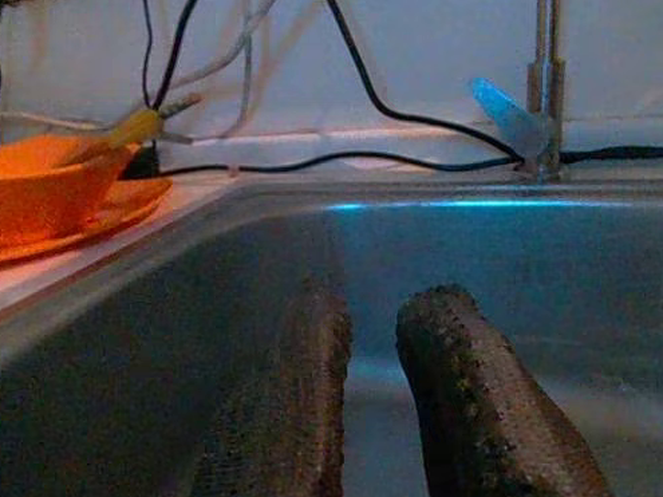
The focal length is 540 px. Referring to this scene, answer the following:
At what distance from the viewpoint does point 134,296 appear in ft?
1.08

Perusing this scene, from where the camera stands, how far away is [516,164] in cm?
44.7

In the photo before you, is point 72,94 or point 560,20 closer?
point 560,20

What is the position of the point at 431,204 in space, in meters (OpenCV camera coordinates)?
(0.077, -0.034, 0.415)

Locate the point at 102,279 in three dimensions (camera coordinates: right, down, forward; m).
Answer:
(-0.140, 0.019, 0.329)

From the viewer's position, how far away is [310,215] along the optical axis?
43.5 cm

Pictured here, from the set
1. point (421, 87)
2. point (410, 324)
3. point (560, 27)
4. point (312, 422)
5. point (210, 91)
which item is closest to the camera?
point (312, 422)

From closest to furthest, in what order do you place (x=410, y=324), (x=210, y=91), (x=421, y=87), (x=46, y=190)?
(x=410, y=324) → (x=46, y=190) → (x=421, y=87) → (x=210, y=91)

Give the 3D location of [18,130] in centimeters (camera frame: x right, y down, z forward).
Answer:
(-37.0, -13.9, 64.4)

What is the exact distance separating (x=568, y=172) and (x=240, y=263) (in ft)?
0.86

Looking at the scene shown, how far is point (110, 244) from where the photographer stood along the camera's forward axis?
385 millimetres

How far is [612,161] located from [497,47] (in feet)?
0.43

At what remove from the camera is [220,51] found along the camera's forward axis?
1.711ft

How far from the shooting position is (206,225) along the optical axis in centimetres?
41.6

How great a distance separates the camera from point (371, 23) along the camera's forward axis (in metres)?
0.47

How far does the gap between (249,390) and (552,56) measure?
395 mm

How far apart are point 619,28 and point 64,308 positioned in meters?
0.43

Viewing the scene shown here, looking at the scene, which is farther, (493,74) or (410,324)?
(493,74)

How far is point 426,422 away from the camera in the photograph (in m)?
0.08

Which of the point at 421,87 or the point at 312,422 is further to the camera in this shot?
the point at 421,87

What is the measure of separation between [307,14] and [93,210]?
0.820 ft

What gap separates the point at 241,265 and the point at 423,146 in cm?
19.4

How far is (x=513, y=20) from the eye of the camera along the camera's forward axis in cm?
42.7
